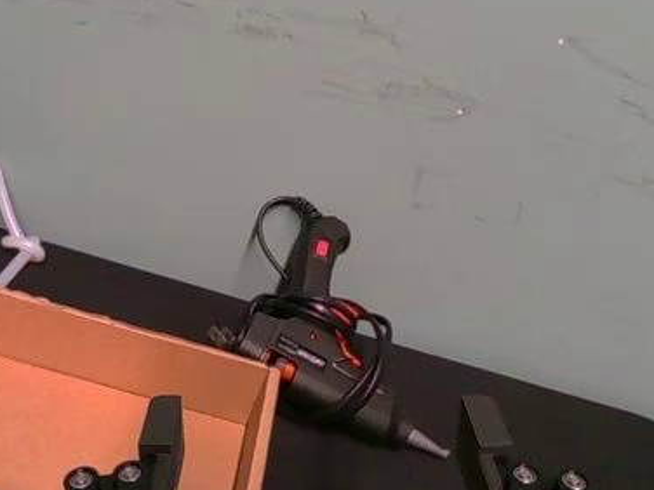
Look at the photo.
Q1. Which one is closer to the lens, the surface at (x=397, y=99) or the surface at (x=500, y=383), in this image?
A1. The closer one is the surface at (x=397, y=99).

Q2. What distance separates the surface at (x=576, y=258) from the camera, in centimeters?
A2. Close to 41.5 centimetres.

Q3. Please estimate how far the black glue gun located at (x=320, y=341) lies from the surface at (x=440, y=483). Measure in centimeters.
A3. About 9.3 centimetres.

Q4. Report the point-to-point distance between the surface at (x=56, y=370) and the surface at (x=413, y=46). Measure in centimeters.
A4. About 24.9 centimetres, straight-line.

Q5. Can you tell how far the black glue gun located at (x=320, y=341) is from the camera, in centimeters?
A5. About 35.4 centimetres from the camera.

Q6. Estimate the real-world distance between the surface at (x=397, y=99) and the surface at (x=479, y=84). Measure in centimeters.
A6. 4.4 centimetres

